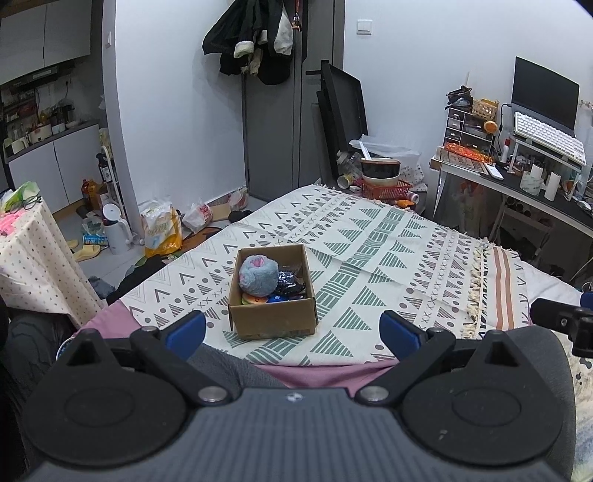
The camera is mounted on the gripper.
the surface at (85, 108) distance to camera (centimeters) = 188.5
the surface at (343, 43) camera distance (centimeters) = 115.7
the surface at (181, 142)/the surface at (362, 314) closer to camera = surface at (362, 314)
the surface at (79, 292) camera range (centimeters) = 63.9
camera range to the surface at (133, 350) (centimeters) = 7.9
